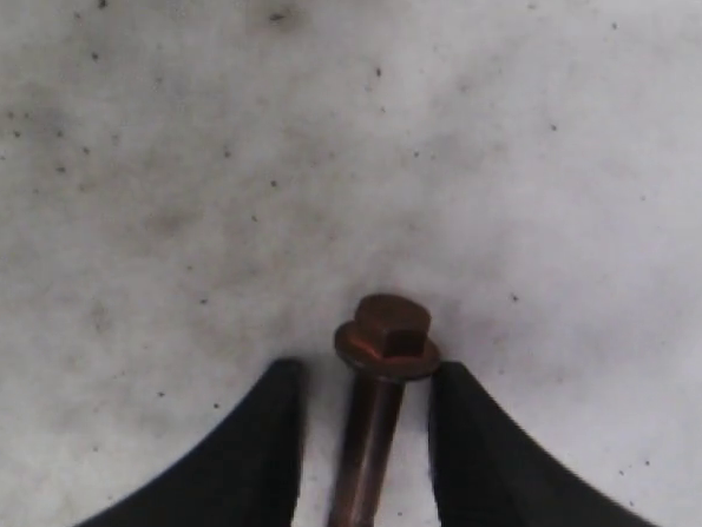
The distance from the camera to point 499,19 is 10.3 centimetres.
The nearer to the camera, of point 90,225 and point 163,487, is point 163,487.
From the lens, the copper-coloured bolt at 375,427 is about 11.4 centimetres away.
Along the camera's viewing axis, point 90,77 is 9.8 centimetres out.
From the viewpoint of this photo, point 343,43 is 10.1 centimetres away.
